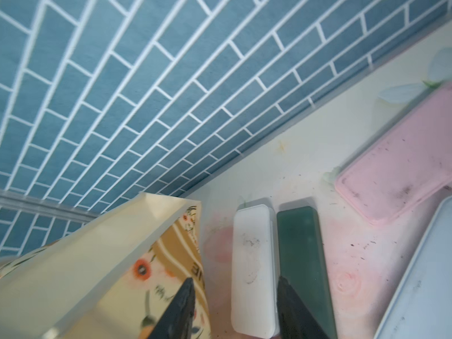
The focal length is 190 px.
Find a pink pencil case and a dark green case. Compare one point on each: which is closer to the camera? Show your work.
Pink pencil case: at (447, 133), depth ≈ 23.9 cm
Dark green case: at (302, 262), depth ≈ 29.6 cm
Compare the depths: 23.9 < 29.6
Closer: pink pencil case
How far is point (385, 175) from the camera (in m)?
0.264
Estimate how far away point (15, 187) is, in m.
0.535
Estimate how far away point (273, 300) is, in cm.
30.3
